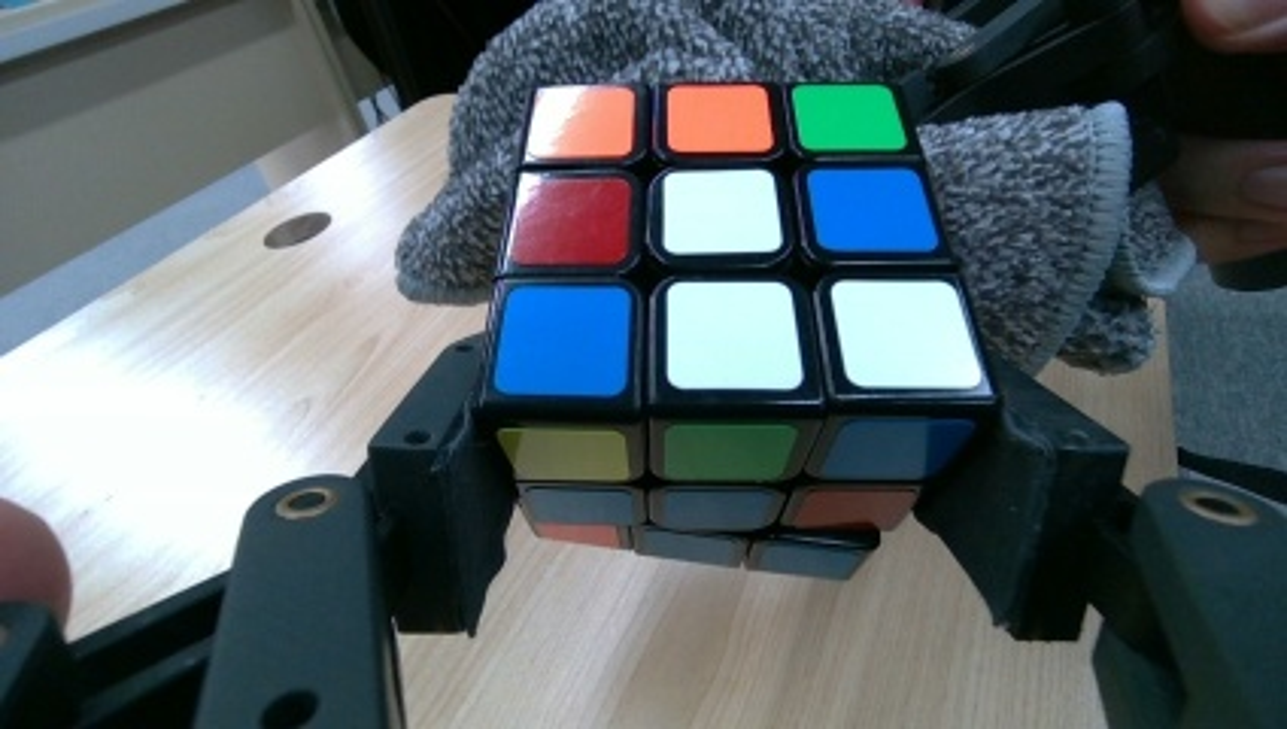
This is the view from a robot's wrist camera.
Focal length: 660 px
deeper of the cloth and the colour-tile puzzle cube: the cloth
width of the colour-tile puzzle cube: 6.1 cm
